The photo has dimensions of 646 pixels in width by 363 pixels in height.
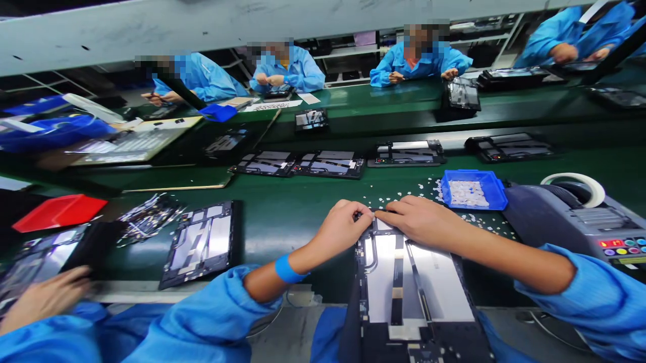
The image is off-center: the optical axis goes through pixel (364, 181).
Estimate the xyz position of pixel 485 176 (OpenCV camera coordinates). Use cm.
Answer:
(33.6, -1.9, 44.7)

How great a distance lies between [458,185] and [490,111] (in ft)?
1.790

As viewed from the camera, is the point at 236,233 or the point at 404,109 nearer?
the point at 236,233

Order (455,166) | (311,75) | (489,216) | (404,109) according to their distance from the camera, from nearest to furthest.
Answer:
(489,216) < (455,166) < (404,109) < (311,75)

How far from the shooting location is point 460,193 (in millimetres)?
458

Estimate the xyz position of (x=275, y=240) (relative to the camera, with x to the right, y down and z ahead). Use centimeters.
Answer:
(-23.9, 20.7, 42.9)

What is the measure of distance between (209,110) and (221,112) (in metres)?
0.064

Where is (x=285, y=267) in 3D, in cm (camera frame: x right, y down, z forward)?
(-11.6, 16.6, 23.4)

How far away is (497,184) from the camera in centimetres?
40.6

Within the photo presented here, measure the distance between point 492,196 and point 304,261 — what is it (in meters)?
0.476

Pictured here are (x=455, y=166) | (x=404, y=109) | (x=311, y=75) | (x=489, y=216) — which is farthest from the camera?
(x=311, y=75)

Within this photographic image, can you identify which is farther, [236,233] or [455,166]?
[455,166]

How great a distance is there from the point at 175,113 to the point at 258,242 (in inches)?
54.78

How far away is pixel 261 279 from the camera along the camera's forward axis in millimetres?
224

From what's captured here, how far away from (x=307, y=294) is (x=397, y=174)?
46.3cm

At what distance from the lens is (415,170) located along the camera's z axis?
0.538 metres

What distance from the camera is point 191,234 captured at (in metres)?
0.442

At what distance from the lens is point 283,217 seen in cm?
46.5

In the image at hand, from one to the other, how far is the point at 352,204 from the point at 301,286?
0.277m

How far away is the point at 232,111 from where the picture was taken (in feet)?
2.860

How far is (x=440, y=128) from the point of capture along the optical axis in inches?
26.95

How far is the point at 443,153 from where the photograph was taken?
0.572 metres
